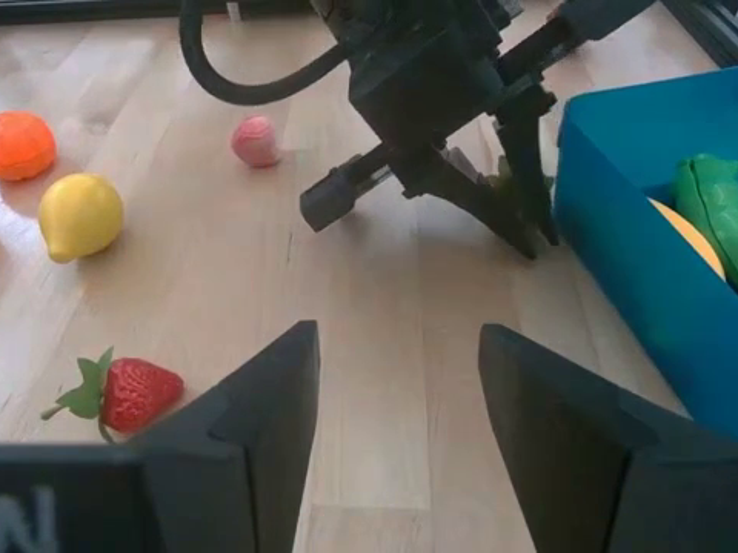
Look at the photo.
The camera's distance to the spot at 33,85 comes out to 17.3 inches.
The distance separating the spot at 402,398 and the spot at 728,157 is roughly 9.3 inches.
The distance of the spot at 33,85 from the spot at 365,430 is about 17.7 inches.
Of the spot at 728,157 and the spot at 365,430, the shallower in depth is the spot at 365,430.
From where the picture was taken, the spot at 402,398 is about 8.9 inches away.
